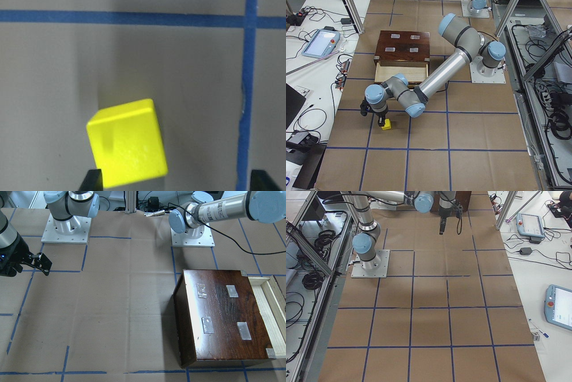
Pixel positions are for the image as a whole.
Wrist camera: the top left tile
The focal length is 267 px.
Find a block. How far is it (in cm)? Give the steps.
Location: (127, 142)
Opposite edges: (92, 152), (161, 135)
Size in pixels = √((161 - 92)² + (152 - 135)²) = 71 px
Physical size ≈ 4.9 cm
Distance from the camera = focal length · physical size / size in pixels = 267 · 4.9 / 71 = 18.4 cm
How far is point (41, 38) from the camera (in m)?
0.223
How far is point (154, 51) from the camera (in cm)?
22.5
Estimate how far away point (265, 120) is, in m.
0.234
